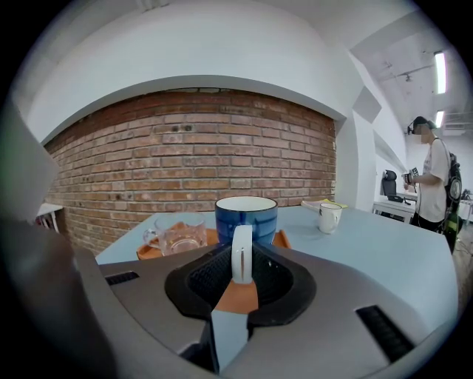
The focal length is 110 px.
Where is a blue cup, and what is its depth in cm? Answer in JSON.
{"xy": [242, 207], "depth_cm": 14.7}
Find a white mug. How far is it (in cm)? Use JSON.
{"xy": [330, 212], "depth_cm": 30.2}
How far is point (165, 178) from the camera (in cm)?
50.8
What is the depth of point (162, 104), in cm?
44.6
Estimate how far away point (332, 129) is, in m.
0.684
